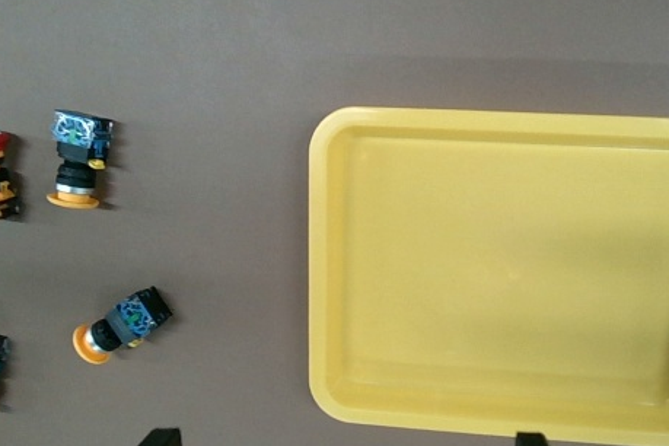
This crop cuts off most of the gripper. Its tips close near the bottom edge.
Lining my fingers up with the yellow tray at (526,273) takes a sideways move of 12.5cm right.
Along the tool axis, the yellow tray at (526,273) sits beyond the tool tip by 30.4cm.
